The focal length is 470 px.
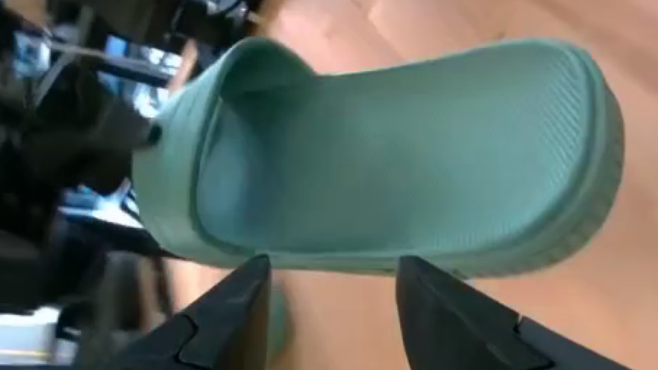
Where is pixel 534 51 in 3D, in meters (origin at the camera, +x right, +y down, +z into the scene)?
(0.064, -0.042, 0.154)

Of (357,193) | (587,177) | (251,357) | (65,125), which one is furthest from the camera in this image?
(65,125)

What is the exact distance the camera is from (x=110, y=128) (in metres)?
0.24

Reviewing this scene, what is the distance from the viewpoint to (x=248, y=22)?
64.1 centimetres

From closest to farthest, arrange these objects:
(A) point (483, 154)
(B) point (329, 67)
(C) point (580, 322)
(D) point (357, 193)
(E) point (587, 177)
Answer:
(E) point (587, 177), (A) point (483, 154), (D) point (357, 193), (C) point (580, 322), (B) point (329, 67)

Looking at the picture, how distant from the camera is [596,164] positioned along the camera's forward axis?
135mm

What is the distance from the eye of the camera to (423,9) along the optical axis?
41.1 centimetres

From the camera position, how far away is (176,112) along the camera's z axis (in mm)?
220

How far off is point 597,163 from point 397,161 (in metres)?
0.07

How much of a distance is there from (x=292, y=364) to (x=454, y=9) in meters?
0.36

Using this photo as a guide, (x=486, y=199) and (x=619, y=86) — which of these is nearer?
(x=486, y=199)

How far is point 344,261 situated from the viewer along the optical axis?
16.1 cm

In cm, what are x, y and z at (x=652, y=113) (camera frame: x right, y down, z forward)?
(17.8, -3.9, 27.1)

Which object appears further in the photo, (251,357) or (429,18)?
(429,18)

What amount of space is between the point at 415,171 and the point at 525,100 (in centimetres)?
4.3

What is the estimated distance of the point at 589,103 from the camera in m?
0.14

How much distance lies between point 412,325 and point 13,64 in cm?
25.0

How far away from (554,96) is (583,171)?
2.6 centimetres

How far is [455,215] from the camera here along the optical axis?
0.523 ft

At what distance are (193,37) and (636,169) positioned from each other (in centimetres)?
55.1

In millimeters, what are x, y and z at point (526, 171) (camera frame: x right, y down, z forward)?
(60, -4, 148)

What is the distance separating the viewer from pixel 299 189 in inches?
8.12

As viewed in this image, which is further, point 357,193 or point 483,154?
point 357,193
